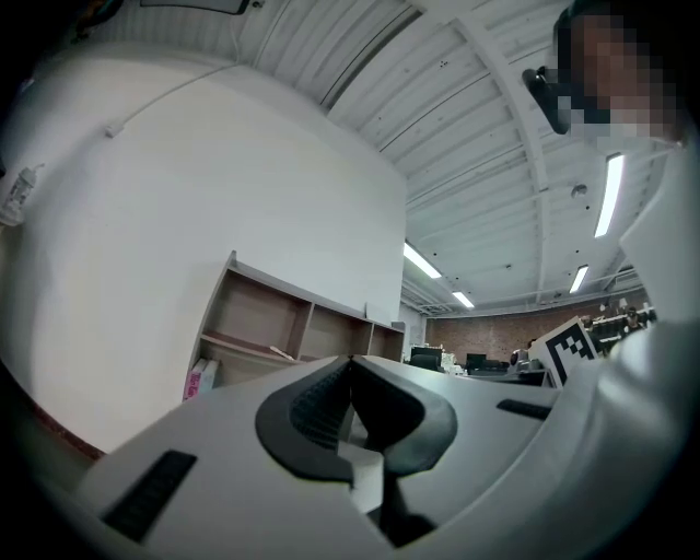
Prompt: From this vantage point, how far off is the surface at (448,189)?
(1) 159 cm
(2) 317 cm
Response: (1) 159 cm

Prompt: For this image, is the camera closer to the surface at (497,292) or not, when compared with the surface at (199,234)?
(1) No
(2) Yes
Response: (1) No

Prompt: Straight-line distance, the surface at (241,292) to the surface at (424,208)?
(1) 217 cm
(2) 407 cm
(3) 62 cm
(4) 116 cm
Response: (1) 217 cm

